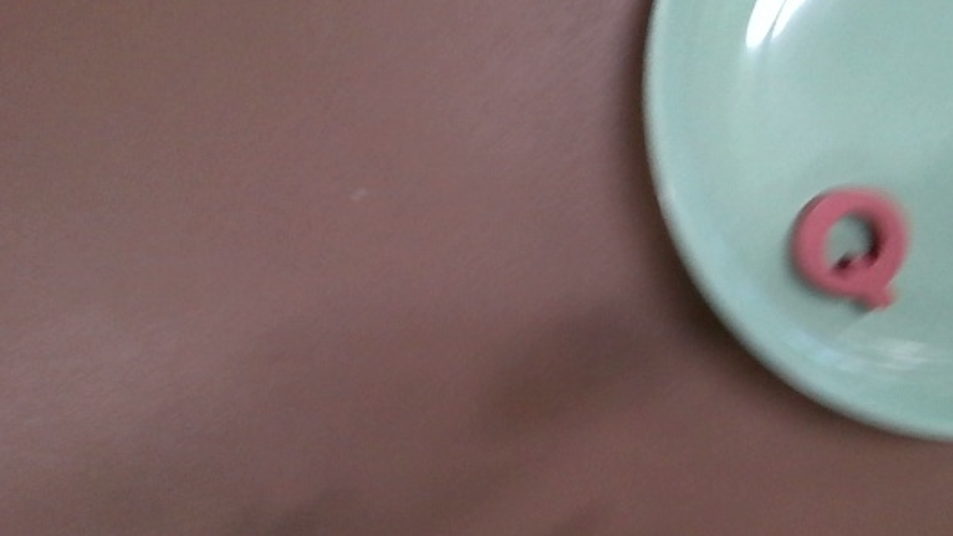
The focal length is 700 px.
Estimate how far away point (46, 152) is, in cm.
21.3
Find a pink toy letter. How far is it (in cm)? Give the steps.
Location: (863, 278)
Edge pixels: (797, 228), (903, 258)
Size in pixels = sqrt((903 - 797)**2 + (258 - 228)**2) = 110 px
Physical size ~ 3.3 cm
Distance = focal length * physical size / size in pixels = 700 * 3.3 / 110 = 21.0 cm
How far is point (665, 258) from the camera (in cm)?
21.7
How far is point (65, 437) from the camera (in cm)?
22.3
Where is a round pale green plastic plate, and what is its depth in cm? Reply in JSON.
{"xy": [879, 26], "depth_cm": 20.7}
